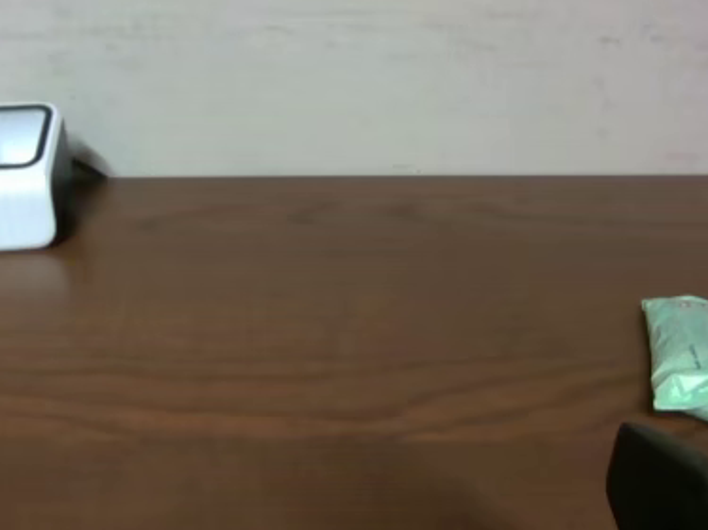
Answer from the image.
<question>Estimate how far point (x=480, y=148) lies from point (x=574, y=53) in the physical scene.
1) 4.3 inches
2) 0.6 inches
3) 2.3 inches
4) 1.2 inches</question>
<answer>1) 4.3 inches</answer>
<question>Could you estimate how far point (x=291, y=142) is from the camera?
1) 12.7 inches
2) 22.2 inches
3) 38.8 inches</question>
<answer>2) 22.2 inches</answer>
<question>Is point (x=212, y=370) at a shallower depth than point (x=574, y=53)?
1) No
2) Yes</question>
<answer>2) Yes</answer>
<question>how far away is point (x=355, y=498) from the camera in this shot
1) 11.4 inches
2) 5.3 inches</question>
<answer>1) 11.4 inches</answer>
<question>what depth is point (x=250, y=149) at
1) 12.9 inches
2) 22.2 inches</question>
<answer>2) 22.2 inches</answer>
<question>Point (x=265, y=351) and point (x=480, y=148): how much farther off is the second one?
1) 16.2 inches
2) 4.4 inches
3) 8.5 inches</question>
<answer>3) 8.5 inches</answer>
<question>Find the real distance, not the image one, between point (x=250, y=149) and point (x=355, y=498).
1) 8.6 inches
2) 14.3 inches</question>
<answer>2) 14.3 inches</answer>
